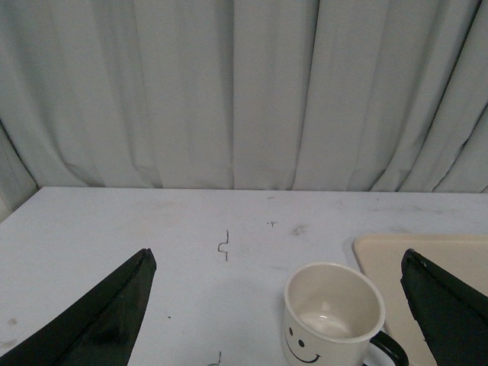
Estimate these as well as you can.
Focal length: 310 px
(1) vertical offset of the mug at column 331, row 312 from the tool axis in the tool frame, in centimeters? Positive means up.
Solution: -24.8
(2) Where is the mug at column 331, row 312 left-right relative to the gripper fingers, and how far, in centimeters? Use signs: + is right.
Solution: +9.8
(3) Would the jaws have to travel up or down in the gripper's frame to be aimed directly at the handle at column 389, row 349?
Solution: down
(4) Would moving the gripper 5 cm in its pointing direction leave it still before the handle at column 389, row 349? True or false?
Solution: True
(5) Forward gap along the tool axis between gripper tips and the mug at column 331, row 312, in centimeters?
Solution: 16.7
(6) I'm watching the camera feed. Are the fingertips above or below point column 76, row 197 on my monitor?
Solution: Below
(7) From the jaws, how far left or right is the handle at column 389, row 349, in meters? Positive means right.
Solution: +0.122
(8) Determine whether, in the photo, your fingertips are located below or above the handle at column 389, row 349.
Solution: Above
